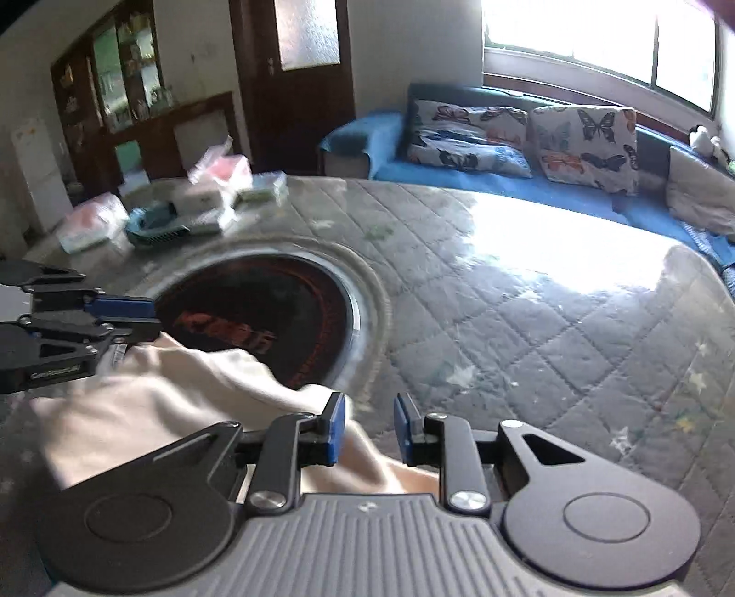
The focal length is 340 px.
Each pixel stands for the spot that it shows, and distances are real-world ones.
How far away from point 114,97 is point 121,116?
34.5cm

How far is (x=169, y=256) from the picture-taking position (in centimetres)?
38.7

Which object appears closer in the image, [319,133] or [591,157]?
[591,157]

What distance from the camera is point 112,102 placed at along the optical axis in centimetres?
278.3

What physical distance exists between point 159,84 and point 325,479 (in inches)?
135.98

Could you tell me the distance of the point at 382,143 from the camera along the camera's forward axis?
133.5cm

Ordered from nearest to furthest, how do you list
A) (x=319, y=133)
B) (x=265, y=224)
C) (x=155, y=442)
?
(x=155, y=442) → (x=265, y=224) → (x=319, y=133)

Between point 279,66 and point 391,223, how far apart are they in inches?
97.72

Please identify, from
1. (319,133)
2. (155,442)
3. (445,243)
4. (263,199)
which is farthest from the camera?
(319,133)

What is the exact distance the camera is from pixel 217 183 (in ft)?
1.393

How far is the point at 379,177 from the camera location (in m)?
1.312

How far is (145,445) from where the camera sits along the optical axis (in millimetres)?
180

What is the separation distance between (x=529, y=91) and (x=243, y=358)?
231.3 cm

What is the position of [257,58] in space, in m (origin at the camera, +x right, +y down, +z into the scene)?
(-0.820, -1.960, 1.902)

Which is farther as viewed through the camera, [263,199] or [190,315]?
[263,199]

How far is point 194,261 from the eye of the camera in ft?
1.222

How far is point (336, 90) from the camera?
1.932 metres

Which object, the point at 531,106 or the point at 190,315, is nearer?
the point at 190,315

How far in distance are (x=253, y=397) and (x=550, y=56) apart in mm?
2770

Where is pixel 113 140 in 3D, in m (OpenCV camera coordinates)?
(-1.810, -1.279, 1.665)

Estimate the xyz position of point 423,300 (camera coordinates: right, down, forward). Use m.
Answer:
(0.049, -0.017, 0.294)

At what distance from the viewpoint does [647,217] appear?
3.716 feet

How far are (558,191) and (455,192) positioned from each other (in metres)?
1.156
